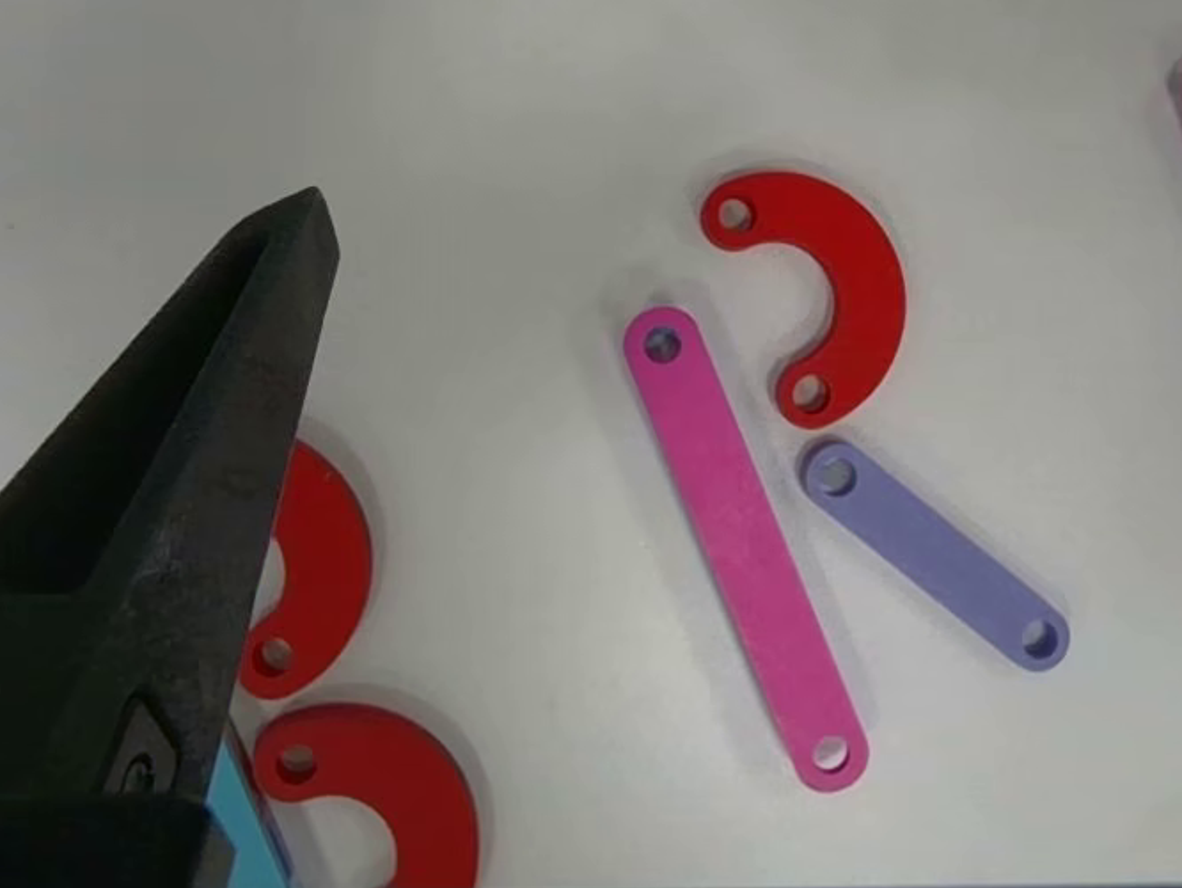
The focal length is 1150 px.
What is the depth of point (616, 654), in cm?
29.7
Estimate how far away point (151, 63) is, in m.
0.289
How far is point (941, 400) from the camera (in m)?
0.311
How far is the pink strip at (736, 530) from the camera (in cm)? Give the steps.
Actual size ≈ 13.1 cm
Opposite edges: (647, 312), (842, 787)
Size in the image = √((842 - 647)² + (787 - 312)²) = 513 px
Distance = focal length × actual size / size in the image = 1150 × 13.1 / 513 = 29.4 cm
